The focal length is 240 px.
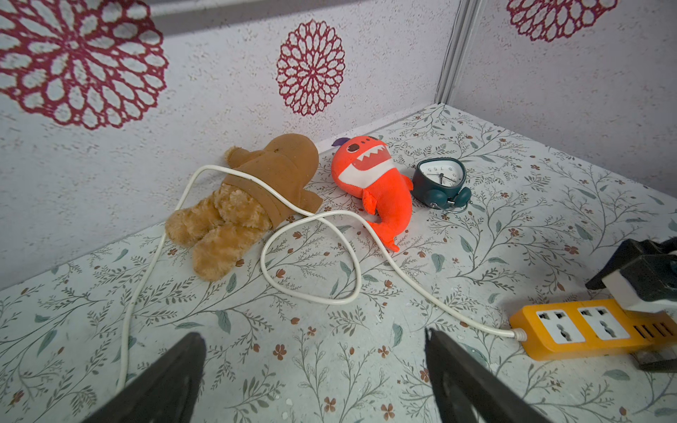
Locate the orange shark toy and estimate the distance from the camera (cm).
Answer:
(381, 187), 40.3 cm

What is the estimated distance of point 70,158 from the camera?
0.35 m

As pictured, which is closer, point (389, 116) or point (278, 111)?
point (278, 111)

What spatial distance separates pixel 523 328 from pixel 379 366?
0.596ft

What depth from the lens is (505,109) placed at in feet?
2.15

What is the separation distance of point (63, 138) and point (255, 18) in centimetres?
32.6

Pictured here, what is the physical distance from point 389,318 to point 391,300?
24 mm

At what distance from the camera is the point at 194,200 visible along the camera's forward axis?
19.19 inches

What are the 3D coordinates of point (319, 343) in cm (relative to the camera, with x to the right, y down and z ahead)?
(-0.3, 16.1, 30.2)

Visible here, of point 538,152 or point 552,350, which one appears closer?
point 552,350

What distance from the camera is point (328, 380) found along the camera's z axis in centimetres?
27.6

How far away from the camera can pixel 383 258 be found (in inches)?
14.81

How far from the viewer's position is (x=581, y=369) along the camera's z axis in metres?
0.27

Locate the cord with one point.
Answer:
(330, 299)

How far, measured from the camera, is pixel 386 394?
26.4 centimetres

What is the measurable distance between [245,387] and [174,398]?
0.840 ft

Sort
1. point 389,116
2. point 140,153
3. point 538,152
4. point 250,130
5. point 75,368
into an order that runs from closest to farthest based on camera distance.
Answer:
1. point 75,368
2. point 140,153
3. point 250,130
4. point 538,152
5. point 389,116

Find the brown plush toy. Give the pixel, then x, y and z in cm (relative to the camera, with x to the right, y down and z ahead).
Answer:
(257, 198), at (-10.0, -1.5, 36.4)

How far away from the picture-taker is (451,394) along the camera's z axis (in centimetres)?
8.5

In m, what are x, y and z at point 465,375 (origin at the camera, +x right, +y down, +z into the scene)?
(0.047, 0.051, 0.077)
